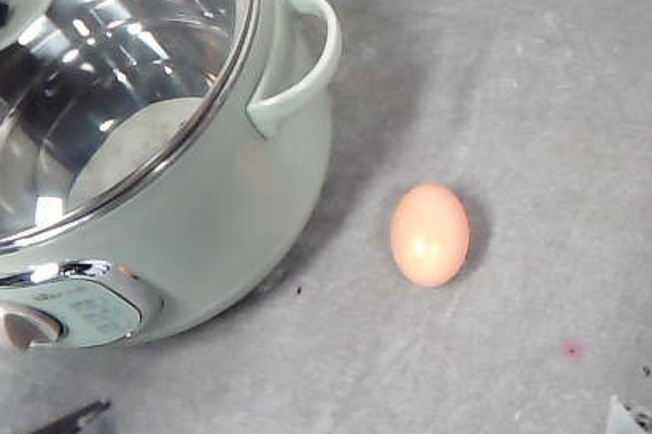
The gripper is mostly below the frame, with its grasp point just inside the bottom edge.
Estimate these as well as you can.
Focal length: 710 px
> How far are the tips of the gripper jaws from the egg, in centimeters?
24.6 centimetres
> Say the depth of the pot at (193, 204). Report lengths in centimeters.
32.4 centimetres
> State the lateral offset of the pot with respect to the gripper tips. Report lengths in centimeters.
left by 8.3 centimetres
